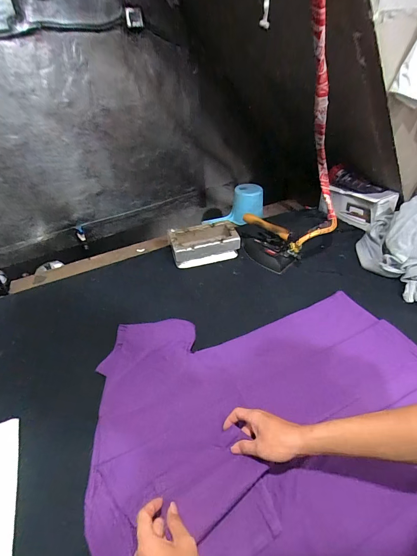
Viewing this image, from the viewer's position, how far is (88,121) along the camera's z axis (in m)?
1.08

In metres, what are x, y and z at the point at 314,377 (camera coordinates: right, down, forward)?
(0.233, 0.218, 0.663)

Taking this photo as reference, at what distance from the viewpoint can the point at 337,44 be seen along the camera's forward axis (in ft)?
2.06

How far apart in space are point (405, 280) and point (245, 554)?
29.94 inches

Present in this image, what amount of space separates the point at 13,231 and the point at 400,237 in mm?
1330

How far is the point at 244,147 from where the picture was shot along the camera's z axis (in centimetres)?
131.5

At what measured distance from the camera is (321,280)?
36.54 inches

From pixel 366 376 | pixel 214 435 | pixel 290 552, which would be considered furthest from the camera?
pixel 366 376

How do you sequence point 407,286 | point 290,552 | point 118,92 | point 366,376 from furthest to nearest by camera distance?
point 118,92, point 407,286, point 366,376, point 290,552

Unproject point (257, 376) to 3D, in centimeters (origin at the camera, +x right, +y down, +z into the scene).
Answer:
(10.9, 21.7, 66.5)

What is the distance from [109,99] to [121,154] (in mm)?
201

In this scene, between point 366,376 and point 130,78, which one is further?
point 130,78

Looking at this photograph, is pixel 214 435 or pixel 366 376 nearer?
pixel 214 435

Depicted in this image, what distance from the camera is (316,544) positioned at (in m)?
0.45

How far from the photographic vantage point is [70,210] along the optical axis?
122.8cm

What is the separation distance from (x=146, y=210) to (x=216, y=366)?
92.3 centimetres

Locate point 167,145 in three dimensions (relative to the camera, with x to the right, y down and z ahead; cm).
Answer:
(-17.3, -56.4, 128.3)

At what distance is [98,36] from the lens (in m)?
0.94

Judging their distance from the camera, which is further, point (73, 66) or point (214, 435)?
point (73, 66)

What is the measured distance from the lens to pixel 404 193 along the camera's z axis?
1.02 m

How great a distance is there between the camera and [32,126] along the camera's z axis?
99.4cm

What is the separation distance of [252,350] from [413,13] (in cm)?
77.0

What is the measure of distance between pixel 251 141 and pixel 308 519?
1218 mm
